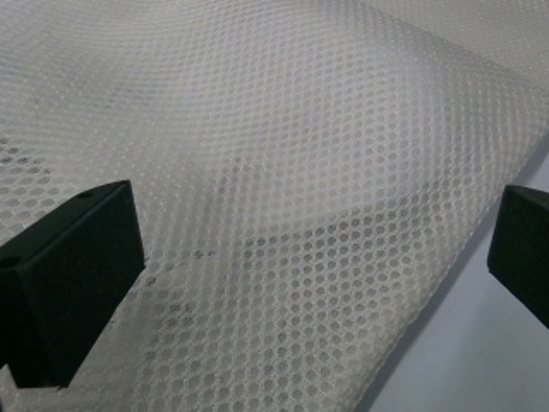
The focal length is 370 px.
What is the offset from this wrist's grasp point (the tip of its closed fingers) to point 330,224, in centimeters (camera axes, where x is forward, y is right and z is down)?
(2.8, 0.6, 0.5)

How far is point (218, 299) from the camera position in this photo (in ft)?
0.43

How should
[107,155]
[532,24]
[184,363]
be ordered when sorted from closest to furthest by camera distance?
[184,363], [107,155], [532,24]

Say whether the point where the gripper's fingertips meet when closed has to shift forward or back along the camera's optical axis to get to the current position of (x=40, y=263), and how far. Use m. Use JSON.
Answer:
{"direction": "back", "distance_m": 0.046}

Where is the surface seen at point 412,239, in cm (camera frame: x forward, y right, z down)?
(13.6, 5.1, 1.2)

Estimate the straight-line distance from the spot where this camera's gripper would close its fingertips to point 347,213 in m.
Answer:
0.03

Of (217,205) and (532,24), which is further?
(532,24)

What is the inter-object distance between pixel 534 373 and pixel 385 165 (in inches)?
3.45

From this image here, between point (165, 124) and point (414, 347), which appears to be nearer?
point (414, 347)

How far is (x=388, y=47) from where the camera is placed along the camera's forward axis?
0.17 m

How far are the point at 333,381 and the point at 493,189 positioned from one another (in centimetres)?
9.6

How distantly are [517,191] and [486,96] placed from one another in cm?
9.0

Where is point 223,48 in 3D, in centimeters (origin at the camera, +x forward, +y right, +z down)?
(18.5, -2.5, -7.8)

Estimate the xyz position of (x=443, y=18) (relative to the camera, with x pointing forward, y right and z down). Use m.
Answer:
(0.210, 0.098, -0.109)

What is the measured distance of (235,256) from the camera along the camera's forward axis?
137mm

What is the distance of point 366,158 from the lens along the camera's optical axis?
0.15 metres

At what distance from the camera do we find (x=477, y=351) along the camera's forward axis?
0.407ft

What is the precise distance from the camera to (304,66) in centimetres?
17.3

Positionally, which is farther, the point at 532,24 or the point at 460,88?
the point at 532,24

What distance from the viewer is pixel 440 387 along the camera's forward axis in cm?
11.9

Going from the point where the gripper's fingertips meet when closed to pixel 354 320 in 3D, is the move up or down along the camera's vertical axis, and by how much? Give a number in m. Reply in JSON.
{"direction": "down", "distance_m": 0.036}

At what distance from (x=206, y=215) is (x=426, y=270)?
83 mm

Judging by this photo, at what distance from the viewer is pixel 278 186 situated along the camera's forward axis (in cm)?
14.9

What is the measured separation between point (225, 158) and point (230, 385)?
0.282 ft

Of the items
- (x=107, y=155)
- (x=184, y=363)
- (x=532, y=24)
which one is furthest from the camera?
(x=532, y=24)

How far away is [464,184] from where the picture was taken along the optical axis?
0.14 metres

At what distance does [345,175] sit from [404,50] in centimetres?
7.0
